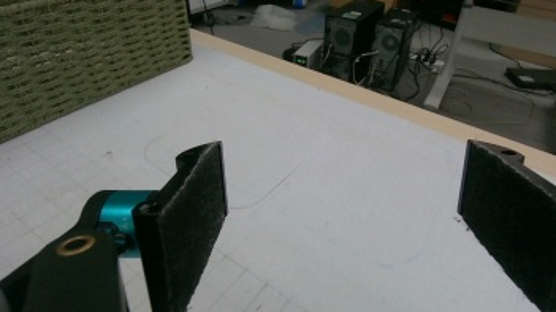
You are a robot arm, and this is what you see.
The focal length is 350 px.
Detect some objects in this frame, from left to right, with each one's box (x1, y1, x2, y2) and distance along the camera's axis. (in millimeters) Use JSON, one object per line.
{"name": "white plastic bag", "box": [250, 5, 296, 30], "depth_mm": 2531}
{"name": "black computer tower", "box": [367, 8, 420, 92], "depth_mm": 1654}

